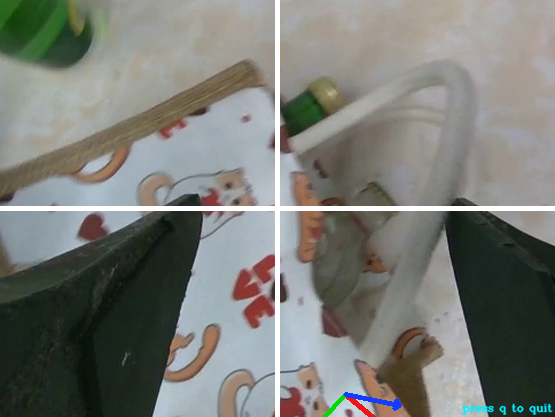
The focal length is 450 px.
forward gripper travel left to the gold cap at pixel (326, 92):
142mm.
